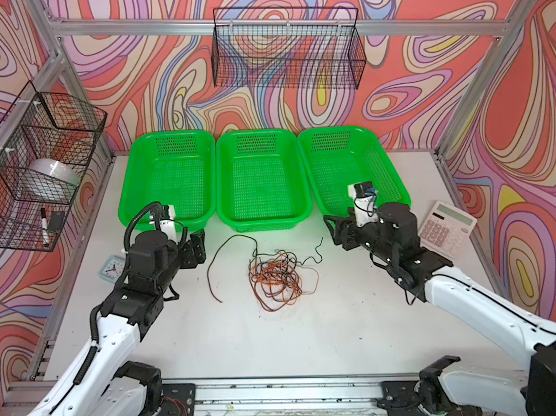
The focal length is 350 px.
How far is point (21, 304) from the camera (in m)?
0.81
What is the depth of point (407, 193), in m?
1.02
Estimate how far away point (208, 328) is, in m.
0.87
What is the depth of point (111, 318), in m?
0.54
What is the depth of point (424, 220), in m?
1.05
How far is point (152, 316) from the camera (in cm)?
58.3
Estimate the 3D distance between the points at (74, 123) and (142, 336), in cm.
71.2
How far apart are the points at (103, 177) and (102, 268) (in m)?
0.41
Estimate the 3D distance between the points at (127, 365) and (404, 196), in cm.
81.8
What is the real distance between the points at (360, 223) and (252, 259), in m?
0.34
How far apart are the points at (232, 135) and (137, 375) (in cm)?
75.0
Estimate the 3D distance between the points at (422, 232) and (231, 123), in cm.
69.0
